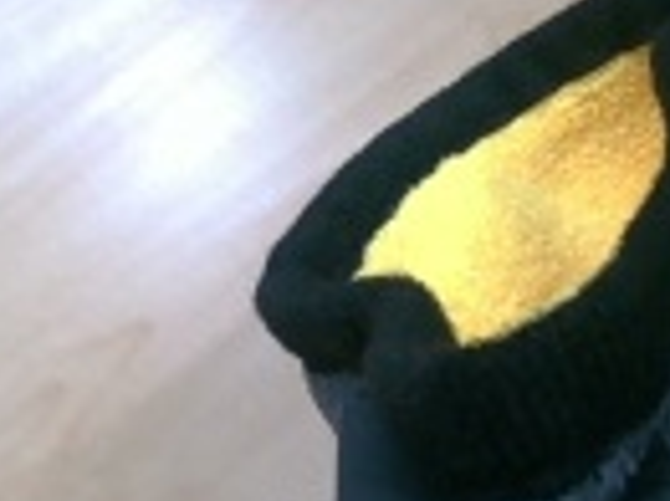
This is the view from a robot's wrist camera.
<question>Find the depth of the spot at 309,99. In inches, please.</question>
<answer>12.8 inches</answer>
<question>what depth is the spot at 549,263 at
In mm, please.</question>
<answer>99 millimeters</answer>
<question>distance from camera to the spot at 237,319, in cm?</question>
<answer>26.7 centimeters</answer>
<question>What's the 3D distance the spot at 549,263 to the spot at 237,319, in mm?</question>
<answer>174 millimeters</answer>
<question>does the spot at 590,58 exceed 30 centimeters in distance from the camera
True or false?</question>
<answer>false</answer>
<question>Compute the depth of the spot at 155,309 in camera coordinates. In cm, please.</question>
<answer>27.2 centimeters</answer>
